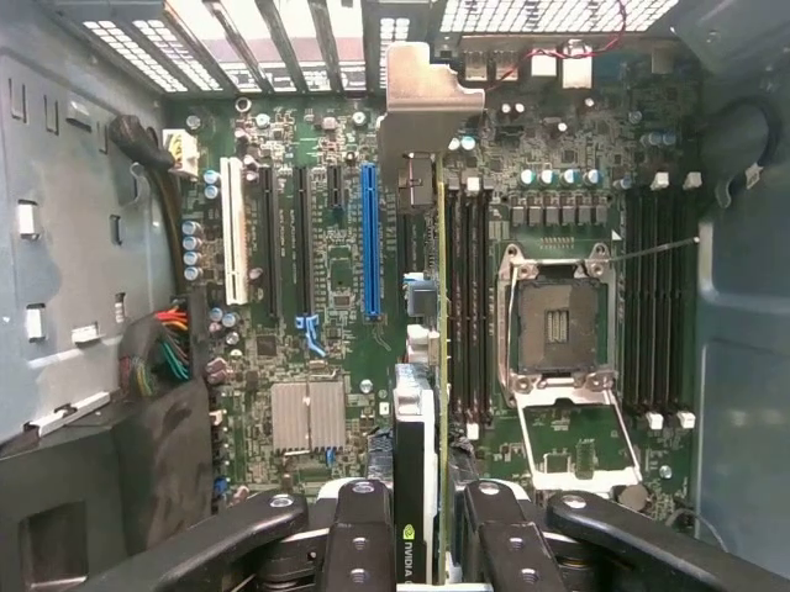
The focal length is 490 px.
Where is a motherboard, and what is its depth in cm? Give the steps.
Position in the image: (309, 259)
Endpoints: (193, 281), (694, 287)
Size in pixels = √((694 − 193)² + (287 − 281)²) = 501 px
Actual size ≈ 31.6 cm
Depth = focal length × actual size ÷ size in pixels = 490 × 31.6 ÷ 501 = 30.9 cm
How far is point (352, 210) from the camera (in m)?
0.300
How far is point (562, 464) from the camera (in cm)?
31.6
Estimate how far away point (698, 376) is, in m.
0.309
